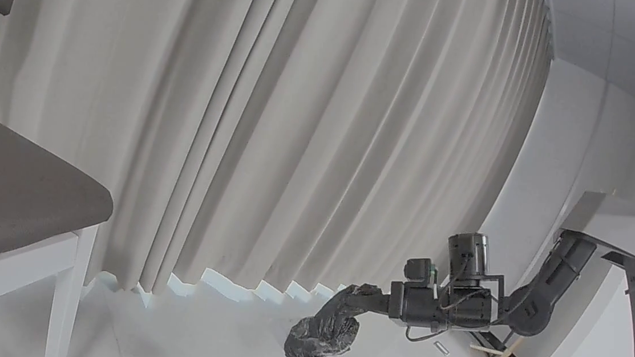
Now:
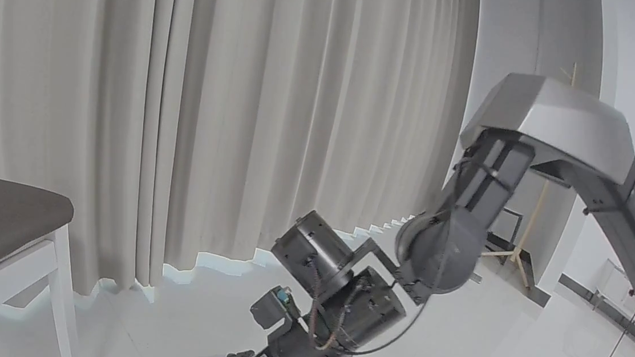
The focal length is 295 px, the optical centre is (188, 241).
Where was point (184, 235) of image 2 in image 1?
[199, 248]
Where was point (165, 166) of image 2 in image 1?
[205, 178]
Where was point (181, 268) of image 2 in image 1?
[185, 281]
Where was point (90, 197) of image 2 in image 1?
[120, 185]
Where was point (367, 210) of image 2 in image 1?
[378, 276]
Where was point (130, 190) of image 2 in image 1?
[163, 191]
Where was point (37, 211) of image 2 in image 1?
[72, 200]
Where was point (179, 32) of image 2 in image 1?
[263, 45]
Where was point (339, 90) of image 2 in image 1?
[392, 151]
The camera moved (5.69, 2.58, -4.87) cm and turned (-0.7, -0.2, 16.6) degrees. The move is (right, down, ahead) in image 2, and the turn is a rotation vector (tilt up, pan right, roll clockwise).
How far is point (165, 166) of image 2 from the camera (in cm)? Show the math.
Match in image 1: (205, 178)
Lens distortion: small
Without the rotation = (205, 178) rotated by (0.7, 0.2, -16.6) degrees = (187, 172)
Parallax in x = 187 - 165 = 22 px
Pixels from centre = 187 - 188 = -1 px
Depth = (focal length * move right - pixels from centre * move ahead) / parallax = (295 * 5.69 - (-1) * (-4.87)) / 22 = (1678.55 - 4.87) / 22 = 1673.68 / 22 = 76.1 cm
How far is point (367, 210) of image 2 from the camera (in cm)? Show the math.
Match in image 1: (378, 276)
Lens distortion: too large to triangulate
Depth: about 158.4 cm
